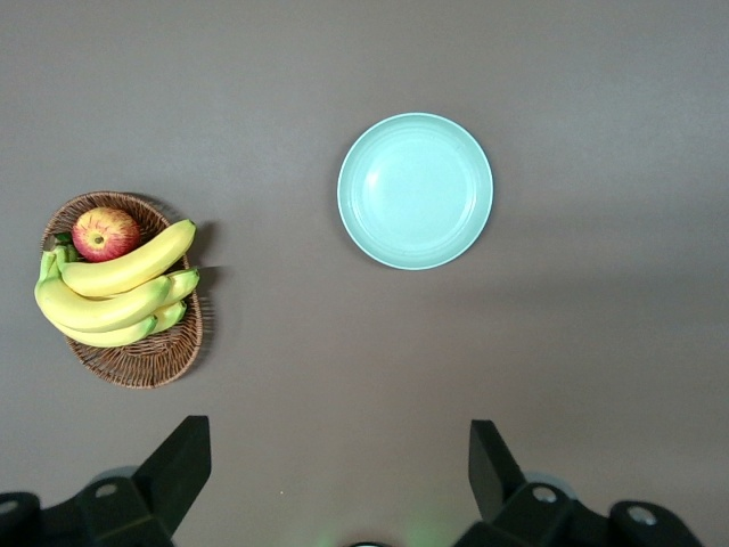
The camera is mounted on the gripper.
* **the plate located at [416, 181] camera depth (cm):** 58.1
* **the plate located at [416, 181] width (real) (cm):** 19.9
